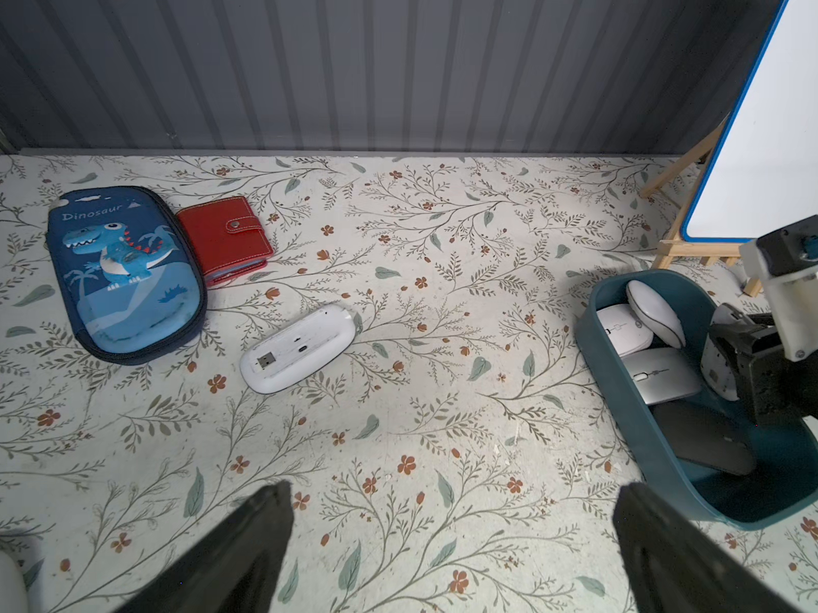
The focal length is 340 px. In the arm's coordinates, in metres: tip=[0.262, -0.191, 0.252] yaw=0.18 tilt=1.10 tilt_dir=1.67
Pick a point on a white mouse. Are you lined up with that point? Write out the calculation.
White mouse: at (648, 303)
Spot straight below the gripper: (405, 545)
Gap right in the image ≈ 0.257 m
Gap up in the image ≈ 0.216 m
Image right, in the arm's axes = (cos(yaw), sin(yaw)) = (cos(0.18), sin(0.18)) = (0.984, 0.179)
Image up, in the arm's axes = (-sin(yaw), cos(yaw)) = (-0.179, 0.984)
Move = gap right × image right + gap up × image up = 0.257 × (0.984, 0.179) + 0.216 × (-0.179, 0.984) = (0.214, 0.259) m
Target = tip + move = (0.262, -0.191) + (0.214, 0.259) = (0.476, 0.068) m
Distance to move = √(0.214² + 0.259²) = 0.336 m
Lined up (within 0.02 m)? 0.336 ≥ 0.02, so no
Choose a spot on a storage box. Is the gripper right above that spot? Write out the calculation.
Storage box: at (750, 501)
Spot straight below the gripper: (405, 545)
Gap right in the image ≈ 0.321 m
Gap up in the image ≈ 0.034 m
Image right, in the arm's axes = (cos(yaw), sin(yaw)) = (cos(0.18), sin(0.18)) = (0.984, 0.179)
Image up, in the arm's axes = (-sin(yaw), cos(yaw)) = (-0.179, 0.984)
Move = gap right × image right + gap up × image up = 0.321 × (0.984, 0.179) + 0.034 × (-0.179, 0.984) = (0.310, 0.091) m
Target = tip + move = (0.262, -0.191) + (0.310, 0.091) = (0.572, -0.100) m
Distance to move = √(0.310² + 0.091²) = 0.323 m
Lined up (within 0.02 m)? 0.323 ≥ 0.02, so no
